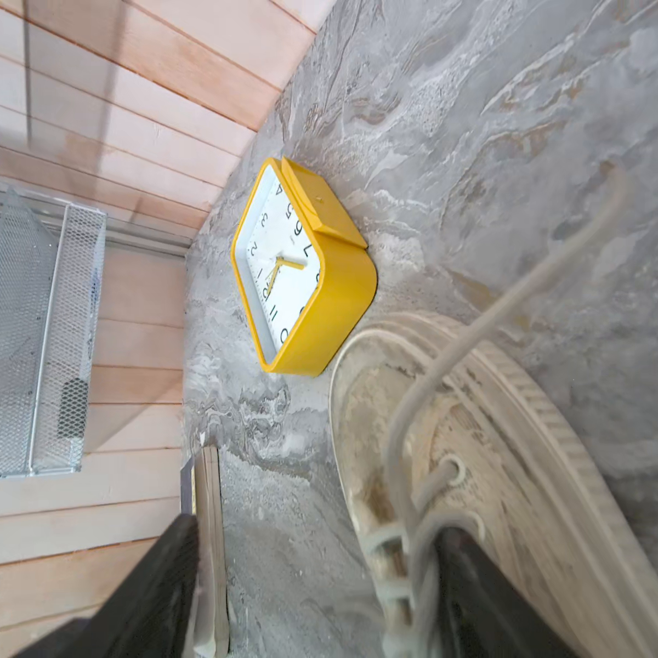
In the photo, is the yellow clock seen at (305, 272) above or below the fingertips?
above

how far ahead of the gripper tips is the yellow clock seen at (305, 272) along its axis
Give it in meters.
about 0.177m

